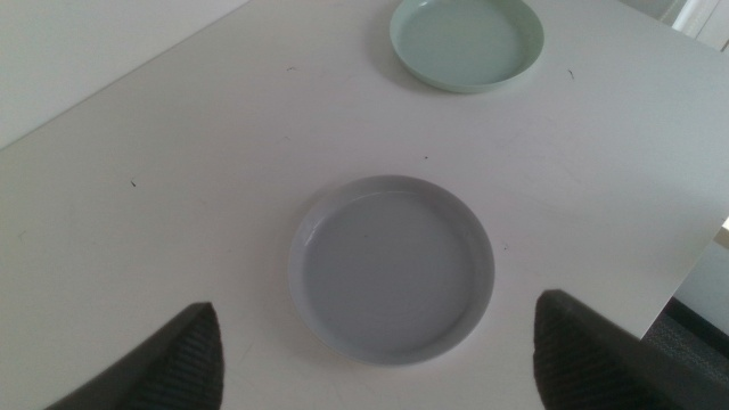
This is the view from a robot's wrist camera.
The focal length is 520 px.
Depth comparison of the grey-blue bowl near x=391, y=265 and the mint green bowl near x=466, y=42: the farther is the mint green bowl.
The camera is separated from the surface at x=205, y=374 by 10.8 cm.
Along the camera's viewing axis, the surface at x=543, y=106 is 60.9 cm out.
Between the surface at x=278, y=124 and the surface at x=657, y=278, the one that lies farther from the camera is the surface at x=278, y=124.
